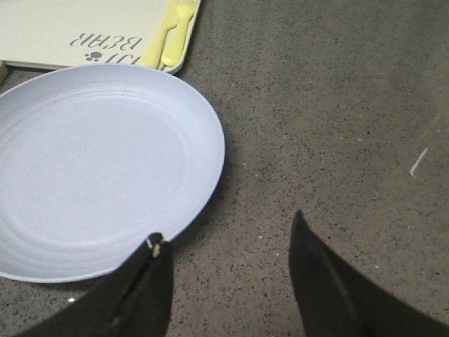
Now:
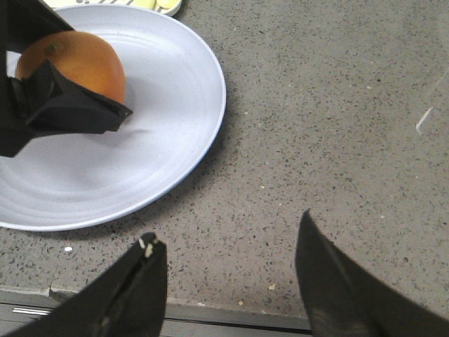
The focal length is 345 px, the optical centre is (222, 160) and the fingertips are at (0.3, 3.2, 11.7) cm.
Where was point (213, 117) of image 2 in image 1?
[213, 168]
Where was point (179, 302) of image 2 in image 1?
out of view
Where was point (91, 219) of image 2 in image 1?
[94, 271]
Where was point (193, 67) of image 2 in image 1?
[194, 120]
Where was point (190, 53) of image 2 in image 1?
[191, 108]
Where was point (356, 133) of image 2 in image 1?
[349, 183]
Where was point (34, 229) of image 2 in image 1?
[38, 280]
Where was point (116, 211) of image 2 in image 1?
[117, 263]
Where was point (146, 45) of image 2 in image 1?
[151, 101]
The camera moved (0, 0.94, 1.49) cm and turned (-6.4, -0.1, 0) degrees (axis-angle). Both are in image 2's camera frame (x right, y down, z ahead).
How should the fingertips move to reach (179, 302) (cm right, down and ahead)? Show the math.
Match in image 1: out of view, so can't triangulate
Estimated depth ≈ 21.8 cm
Right of the camera = (x - centre x) * depth / focal length = (179 - 222) * 21.8 / 345 = -2.7 cm
Down from the camera = (y - centre y) * depth / focal length = (302 - 160) * 21.8 / 345 = 9.0 cm
From the fingertips = (right, down, depth) - fingertips = (-2.7, 9.0, 21.8) - (0.3, 3.2, 11.7) = (-3.0, 5.8, 10.1) cm
Between the fingers? no
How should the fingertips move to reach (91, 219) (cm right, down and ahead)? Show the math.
Match in image 1: (94, 271)
Lens distortion: small, but the point shifts too little to triangulate reliably
Estimated depth ≈ 22.3 cm
Right of the camera = (x - centre x) * depth / focal length = (91 - 222) * 22.3 / 345 = -8.5 cm
Down from the camera = (y - centre y) * depth / focal length = (219 - 160) * 22.3 / 345 = 3.8 cm
From the fingertips = (right, down, depth) - fingertips = (-8.5, 3.8, 22.3) - (0.3, 3.2, 11.7) = (-8.8, 0.6, 10.6) cm
Between the fingers? no
